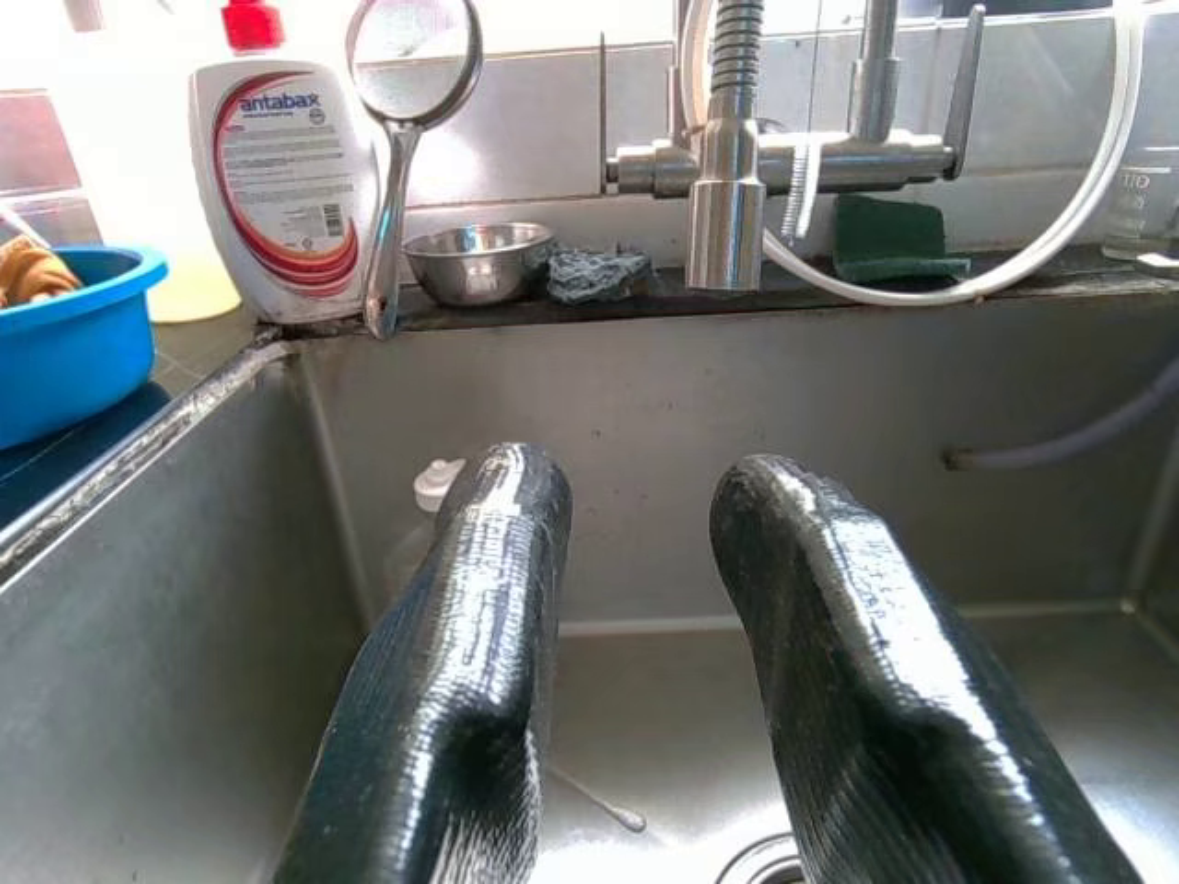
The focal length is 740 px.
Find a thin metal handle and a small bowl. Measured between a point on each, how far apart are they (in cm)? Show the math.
Thin metal handle: at (382, 280), depth ≈ 40.7 cm
Small bowl: at (476, 266), depth ≈ 40.1 cm
Difference in the image plane ≈ 5.3 cm
Depth difference = 40.7 − 40.1 = 0.6 cm
Straight-line distance = √(difference in the image plane² + depth difference²) = √(5.3² + 0.6²) = 5.3 cm
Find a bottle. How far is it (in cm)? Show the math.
Pixel: (284, 161)
Edge pixels: (196, 171), (373, 146)
Span in pixels = √((373 − 196)² + (171 − 146)²) = 179 px
Physical span ≈ 8.9 cm
Distance = focal length × physical span ÷ span in pixels = 740 × 8.9 ÷ 179 = 36.8 cm
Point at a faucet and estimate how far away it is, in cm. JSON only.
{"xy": [743, 164], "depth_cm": 22.2}
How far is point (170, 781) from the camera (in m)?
0.278
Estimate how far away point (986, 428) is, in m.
0.440
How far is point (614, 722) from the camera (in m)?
0.445
